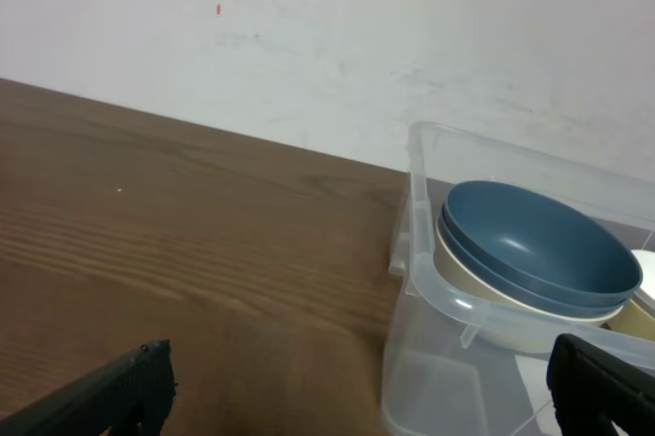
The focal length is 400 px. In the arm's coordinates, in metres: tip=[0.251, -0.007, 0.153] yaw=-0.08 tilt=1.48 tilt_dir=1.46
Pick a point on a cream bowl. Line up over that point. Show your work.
Cream bowl: at (467, 275)
Spot straight below the gripper: below the image
Offset right in the image ~ 0.115 m
Offset up in the image ~ 0.171 m
Image right, in the arm's axes = (cos(yaw), sin(yaw)) = (cos(-0.08), sin(-0.08)) = (0.997, -0.080)
Image up, in the arm's axes = (-sin(yaw), cos(yaw)) = (0.080, 0.997)
Move = offset right * image right + offset up * image up = 0.115 * (0.997, -0.080) + 0.171 * (0.080, 0.997) = (0.128, 0.161) m
New position = tip + move = (0.251, -0.007) + (0.128, 0.161) = (0.379, 0.154) m
Length of the move = sqrt(0.128**2 + 0.161**2) = 0.206 m
Lined up before moving (within 0.02 m)? 0.206 >= 0.02, so no
